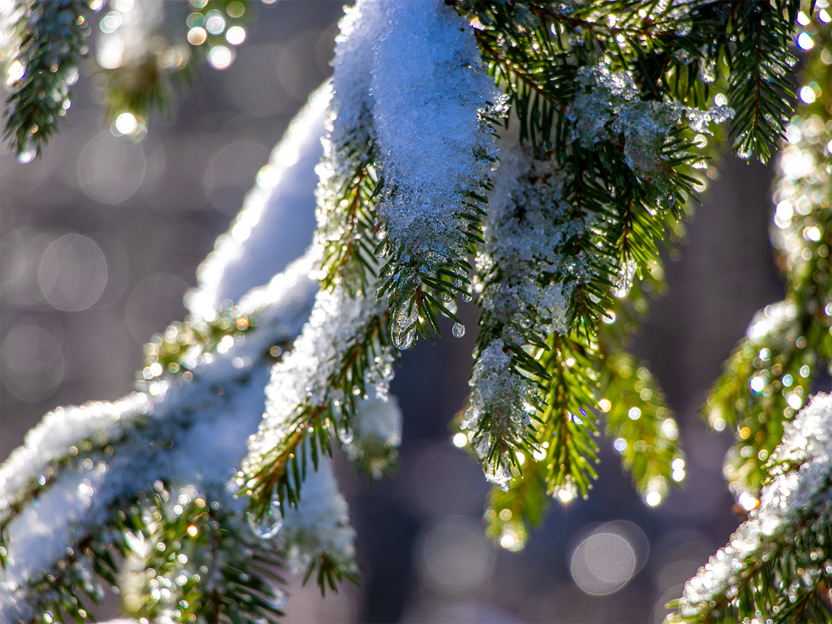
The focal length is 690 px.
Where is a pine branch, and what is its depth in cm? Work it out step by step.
Pixel: (317, 396)
Endpoints: (252, 512), (370, 299)
Size in the image = sqrt((370 - 252)^2 + (512 - 299)^2) = 244 px
Physical size: about 9.0 cm
Depth = focal length * physical size / size in the image = 690 * 9.0 / 244 = 25.5 cm
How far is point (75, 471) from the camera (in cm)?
28.8
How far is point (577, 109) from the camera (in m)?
0.225
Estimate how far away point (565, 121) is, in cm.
22.6
